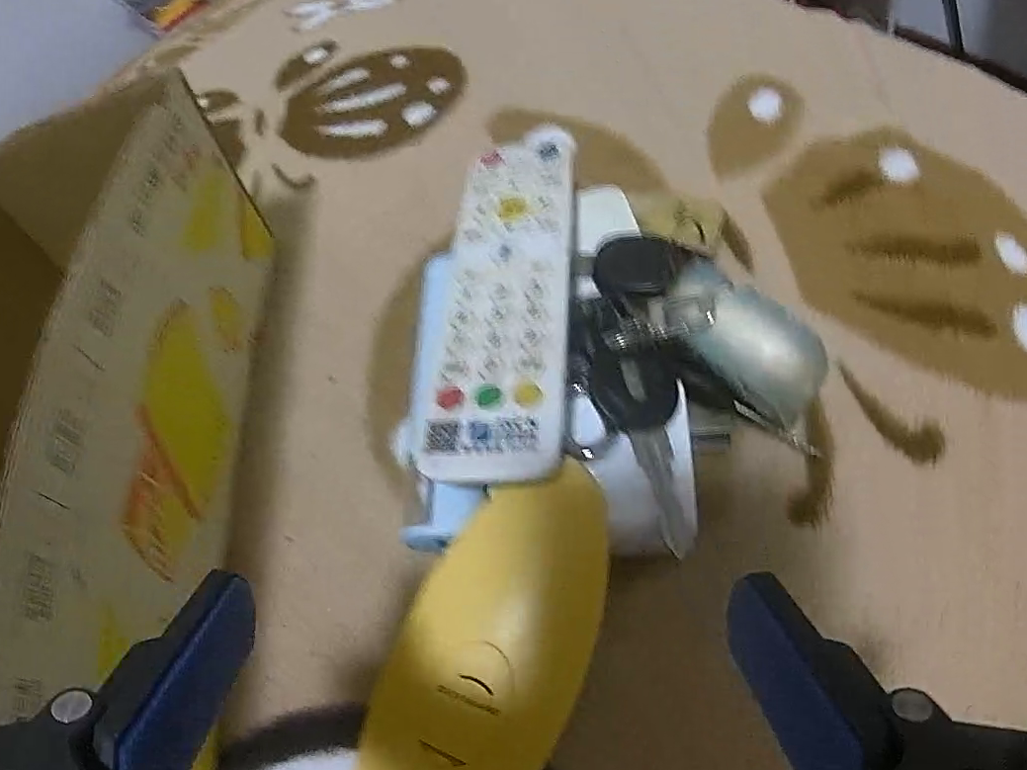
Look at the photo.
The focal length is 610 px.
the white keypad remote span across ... 1.6 inches
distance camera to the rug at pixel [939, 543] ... 6.3 inches
